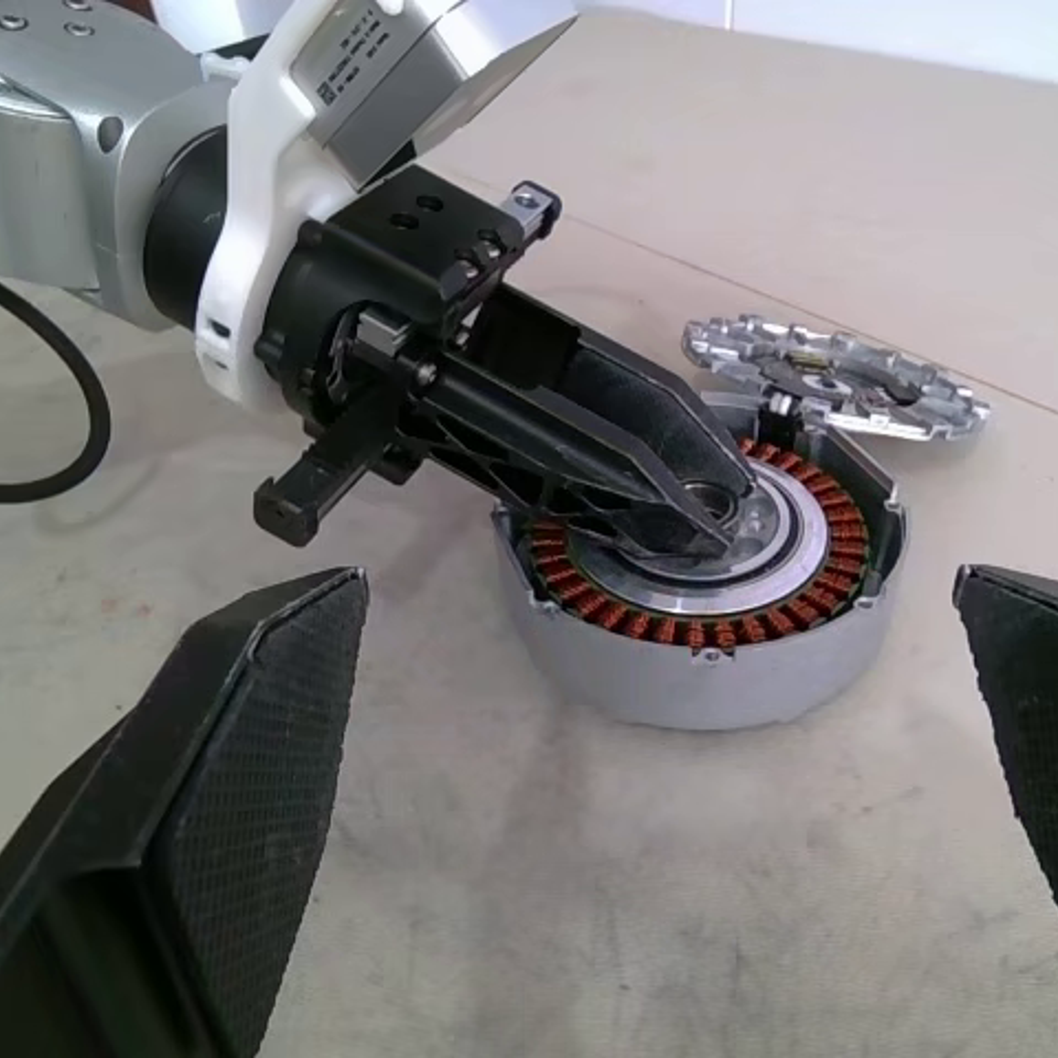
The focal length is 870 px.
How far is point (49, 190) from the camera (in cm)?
17.7
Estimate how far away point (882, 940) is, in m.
0.148
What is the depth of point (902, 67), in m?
0.577
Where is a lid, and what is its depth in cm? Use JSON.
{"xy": [856, 386], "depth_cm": 26.1}
